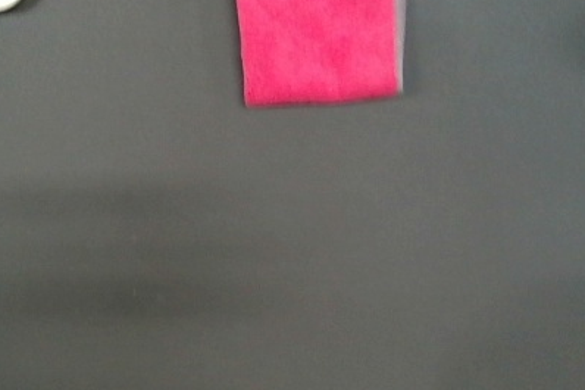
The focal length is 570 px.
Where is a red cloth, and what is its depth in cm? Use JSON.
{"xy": [321, 5], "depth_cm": 42.2}
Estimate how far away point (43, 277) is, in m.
0.535
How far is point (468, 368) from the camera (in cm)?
51.4
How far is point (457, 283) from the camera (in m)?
0.489
